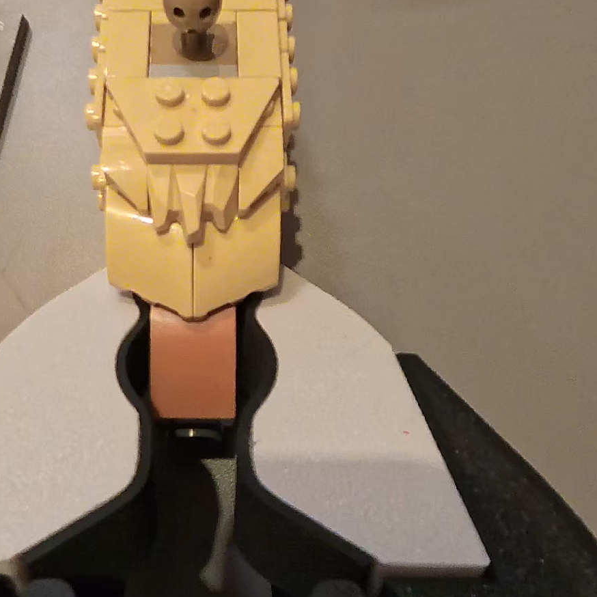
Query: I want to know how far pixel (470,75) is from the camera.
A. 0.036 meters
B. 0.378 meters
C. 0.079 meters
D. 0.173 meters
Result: D
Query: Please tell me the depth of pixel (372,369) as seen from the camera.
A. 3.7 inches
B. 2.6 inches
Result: A
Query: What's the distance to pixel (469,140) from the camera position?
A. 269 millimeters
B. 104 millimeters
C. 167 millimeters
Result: C
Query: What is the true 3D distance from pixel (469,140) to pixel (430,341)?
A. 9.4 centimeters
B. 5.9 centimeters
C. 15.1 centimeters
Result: B
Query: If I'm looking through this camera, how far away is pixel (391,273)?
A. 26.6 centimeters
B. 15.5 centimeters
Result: B
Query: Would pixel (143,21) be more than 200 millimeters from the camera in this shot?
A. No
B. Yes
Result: A
